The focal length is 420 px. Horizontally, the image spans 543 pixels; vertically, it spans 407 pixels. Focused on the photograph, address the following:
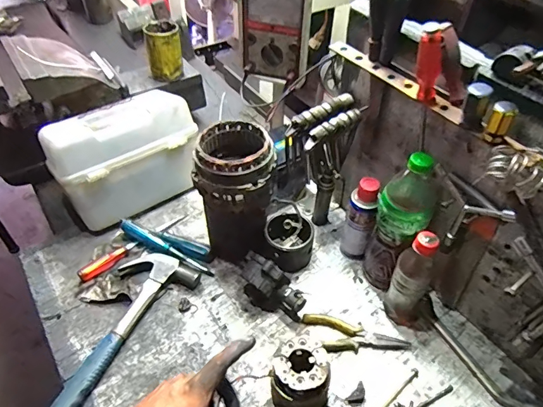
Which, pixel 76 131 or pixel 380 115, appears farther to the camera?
pixel 76 131

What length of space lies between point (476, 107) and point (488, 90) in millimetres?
20

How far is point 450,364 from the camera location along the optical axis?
2.144 feet

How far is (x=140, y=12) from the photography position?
1.373 metres

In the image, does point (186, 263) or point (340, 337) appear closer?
point (340, 337)

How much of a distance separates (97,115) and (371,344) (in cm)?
65.2

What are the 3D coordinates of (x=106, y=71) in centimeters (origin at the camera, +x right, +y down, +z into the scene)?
(-35.4, -28.5, 90.4)

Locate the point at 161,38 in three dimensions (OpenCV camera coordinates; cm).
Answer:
(-24.1, -36.2, 92.5)

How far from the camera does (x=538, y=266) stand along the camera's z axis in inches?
18.76

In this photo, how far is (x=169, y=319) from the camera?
702 mm

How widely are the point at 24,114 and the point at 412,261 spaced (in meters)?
0.825

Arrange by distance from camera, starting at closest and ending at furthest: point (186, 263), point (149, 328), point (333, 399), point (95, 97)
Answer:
point (333, 399), point (149, 328), point (186, 263), point (95, 97)

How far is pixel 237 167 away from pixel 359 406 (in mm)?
389

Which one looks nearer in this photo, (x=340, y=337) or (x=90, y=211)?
(x=340, y=337)

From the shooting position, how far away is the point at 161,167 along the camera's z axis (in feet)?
2.754

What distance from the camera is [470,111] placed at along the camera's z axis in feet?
1.550

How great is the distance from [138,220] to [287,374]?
1.534 feet

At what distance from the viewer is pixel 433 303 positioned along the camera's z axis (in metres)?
0.729

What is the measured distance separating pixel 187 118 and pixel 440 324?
588 mm

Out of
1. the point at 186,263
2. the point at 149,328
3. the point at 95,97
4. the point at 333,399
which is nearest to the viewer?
the point at 333,399

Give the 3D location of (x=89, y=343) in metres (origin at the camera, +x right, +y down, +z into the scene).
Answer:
(-0.290, 0.224, 0.671)

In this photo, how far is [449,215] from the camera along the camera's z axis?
2.073 ft

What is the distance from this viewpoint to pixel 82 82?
2.726 ft
